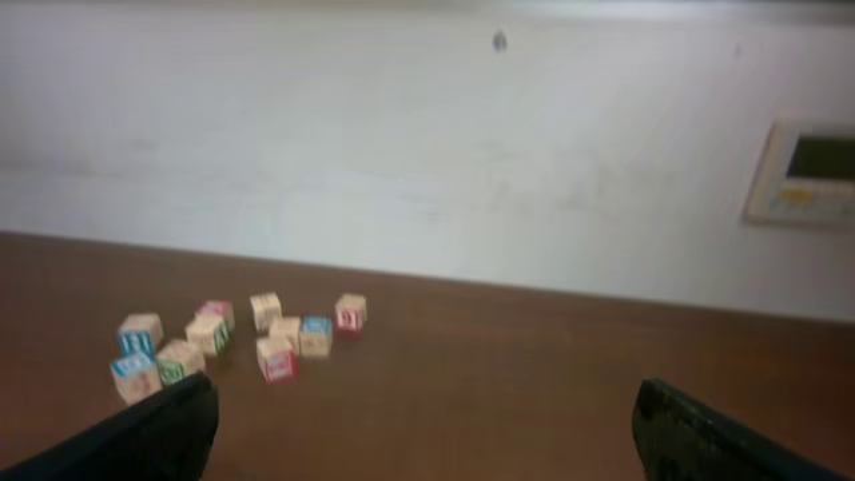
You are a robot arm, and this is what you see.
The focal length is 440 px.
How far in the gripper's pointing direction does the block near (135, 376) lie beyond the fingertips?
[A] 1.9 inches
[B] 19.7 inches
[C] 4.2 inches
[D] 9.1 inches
D
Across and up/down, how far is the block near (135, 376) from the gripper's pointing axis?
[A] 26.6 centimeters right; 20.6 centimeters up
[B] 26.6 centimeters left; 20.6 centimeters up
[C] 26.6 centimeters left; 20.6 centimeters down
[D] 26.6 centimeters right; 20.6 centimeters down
C
